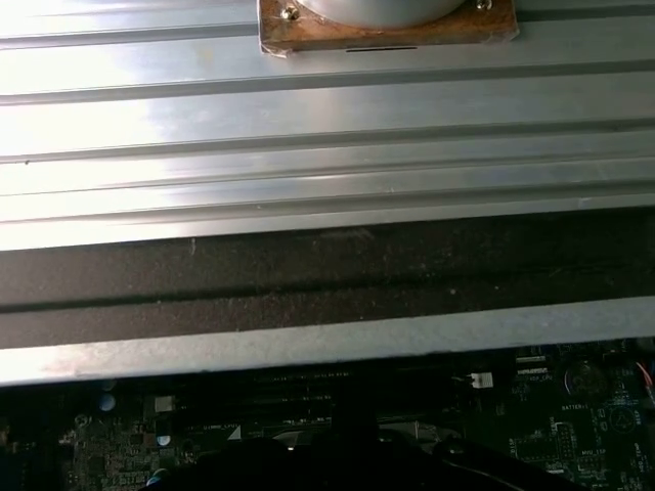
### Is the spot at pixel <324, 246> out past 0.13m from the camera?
No.

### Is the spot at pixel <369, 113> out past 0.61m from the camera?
No.

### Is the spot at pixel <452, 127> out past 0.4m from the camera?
No.

